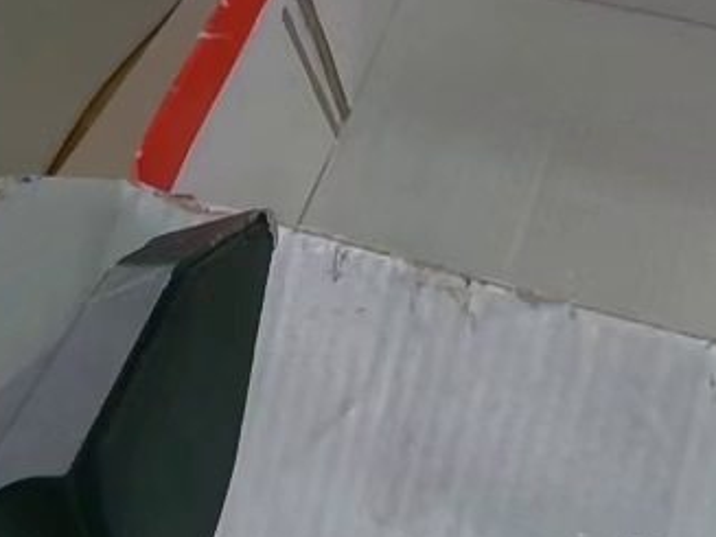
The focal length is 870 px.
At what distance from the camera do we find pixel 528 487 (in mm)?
135

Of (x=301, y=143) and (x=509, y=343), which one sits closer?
(x=509, y=343)

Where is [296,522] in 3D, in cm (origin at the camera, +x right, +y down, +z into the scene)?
(-0.9, 4.1, 14.6)

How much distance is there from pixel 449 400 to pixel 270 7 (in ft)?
0.357

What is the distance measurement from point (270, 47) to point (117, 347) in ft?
0.479

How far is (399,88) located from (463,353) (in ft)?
0.516

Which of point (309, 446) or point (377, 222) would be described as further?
point (377, 222)

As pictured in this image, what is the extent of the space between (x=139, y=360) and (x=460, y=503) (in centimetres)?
7.9

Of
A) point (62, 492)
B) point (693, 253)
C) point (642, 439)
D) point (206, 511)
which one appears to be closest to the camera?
point (62, 492)

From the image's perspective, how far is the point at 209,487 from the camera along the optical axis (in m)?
0.087

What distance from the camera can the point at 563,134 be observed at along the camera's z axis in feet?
0.855

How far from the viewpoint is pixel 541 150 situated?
0.260 m

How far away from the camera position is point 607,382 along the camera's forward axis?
130mm

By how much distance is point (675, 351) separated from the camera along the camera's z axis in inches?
4.97

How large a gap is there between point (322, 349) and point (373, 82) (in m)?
0.156

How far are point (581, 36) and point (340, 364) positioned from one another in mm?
178

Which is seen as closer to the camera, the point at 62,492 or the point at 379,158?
the point at 62,492

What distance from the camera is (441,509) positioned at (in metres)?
0.139

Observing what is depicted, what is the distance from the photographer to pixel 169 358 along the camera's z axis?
0.077 metres

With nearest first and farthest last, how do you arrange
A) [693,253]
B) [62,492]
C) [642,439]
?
[62,492] → [642,439] → [693,253]

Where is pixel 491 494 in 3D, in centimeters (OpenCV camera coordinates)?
(2.1, 3.5, 13.7)

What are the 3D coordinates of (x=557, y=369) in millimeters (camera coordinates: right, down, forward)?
(30, 15, 132)

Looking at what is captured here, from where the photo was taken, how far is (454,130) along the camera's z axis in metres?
0.267
